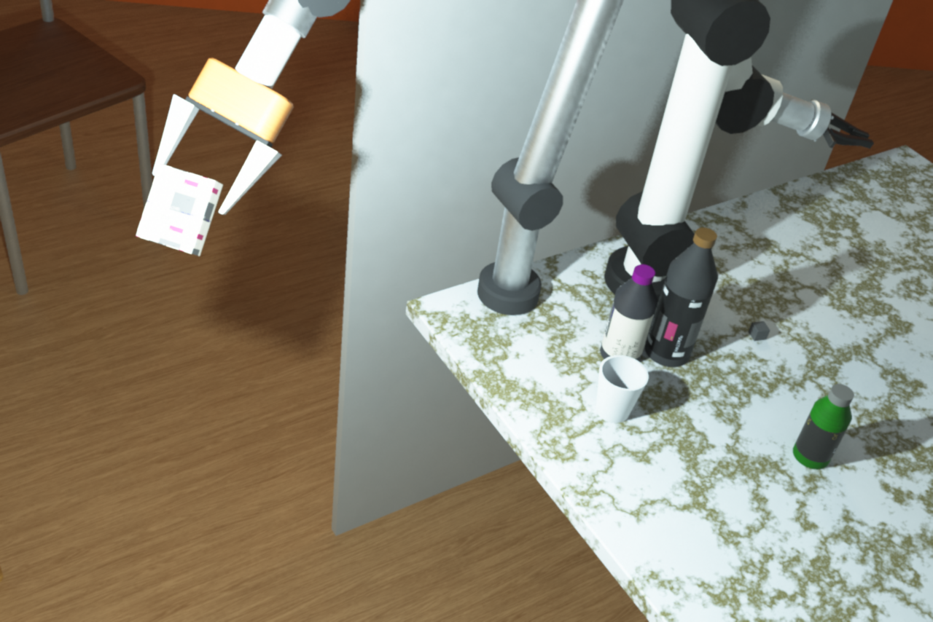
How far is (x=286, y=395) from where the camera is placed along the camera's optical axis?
8.333 ft

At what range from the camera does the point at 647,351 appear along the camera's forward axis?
1622 millimetres

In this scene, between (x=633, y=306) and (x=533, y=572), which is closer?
(x=633, y=306)

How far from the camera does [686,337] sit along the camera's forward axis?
1571mm

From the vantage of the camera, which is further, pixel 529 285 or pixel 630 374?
pixel 529 285

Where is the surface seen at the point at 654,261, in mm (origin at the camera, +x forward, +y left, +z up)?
(1645, -284, 75)

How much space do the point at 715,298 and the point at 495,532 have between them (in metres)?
0.83

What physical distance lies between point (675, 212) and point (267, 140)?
64.7 centimetres

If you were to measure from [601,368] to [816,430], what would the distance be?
29.6cm

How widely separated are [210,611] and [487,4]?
49.92 inches

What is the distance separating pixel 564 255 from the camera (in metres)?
1.78

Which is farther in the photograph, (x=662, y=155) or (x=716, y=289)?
(x=716, y=289)

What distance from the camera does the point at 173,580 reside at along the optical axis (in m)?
2.14

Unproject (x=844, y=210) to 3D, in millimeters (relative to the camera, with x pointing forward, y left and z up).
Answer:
(1974, -688, 184)

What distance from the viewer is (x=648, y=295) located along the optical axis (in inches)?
59.88

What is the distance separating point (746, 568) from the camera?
1354 millimetres

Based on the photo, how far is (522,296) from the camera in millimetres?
1637
